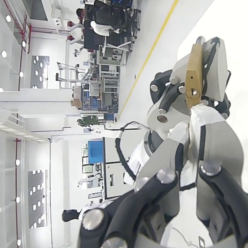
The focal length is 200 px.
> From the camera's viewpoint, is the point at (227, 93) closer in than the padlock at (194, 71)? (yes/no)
No
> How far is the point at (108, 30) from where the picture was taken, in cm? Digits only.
438.9
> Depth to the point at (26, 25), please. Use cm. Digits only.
681.0
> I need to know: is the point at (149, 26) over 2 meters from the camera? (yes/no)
Yes
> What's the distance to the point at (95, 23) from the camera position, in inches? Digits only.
167.5
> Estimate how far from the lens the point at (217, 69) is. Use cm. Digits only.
13.9
